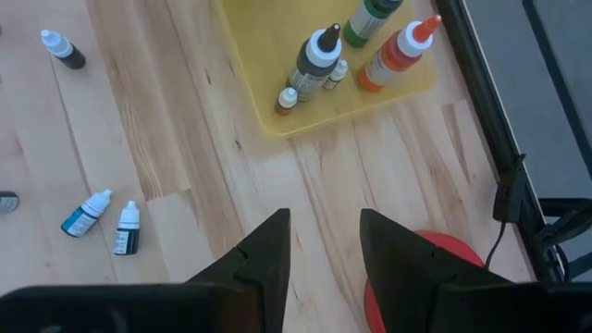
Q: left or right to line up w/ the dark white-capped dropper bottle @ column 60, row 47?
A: left
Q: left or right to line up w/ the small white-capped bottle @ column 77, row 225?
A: left
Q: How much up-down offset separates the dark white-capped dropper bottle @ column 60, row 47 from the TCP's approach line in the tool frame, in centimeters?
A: up by 6
